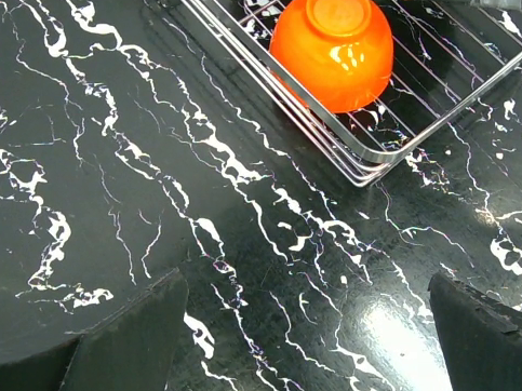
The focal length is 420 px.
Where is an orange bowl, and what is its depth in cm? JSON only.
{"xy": [331, 41], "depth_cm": 32.0}
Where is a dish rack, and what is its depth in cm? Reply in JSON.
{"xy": [456, 50], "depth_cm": 42.3}
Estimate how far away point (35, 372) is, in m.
0.067
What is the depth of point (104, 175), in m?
0.369
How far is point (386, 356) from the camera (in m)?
0.336
